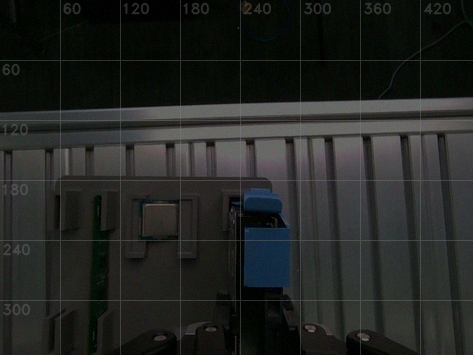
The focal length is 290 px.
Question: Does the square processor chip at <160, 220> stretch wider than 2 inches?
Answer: No

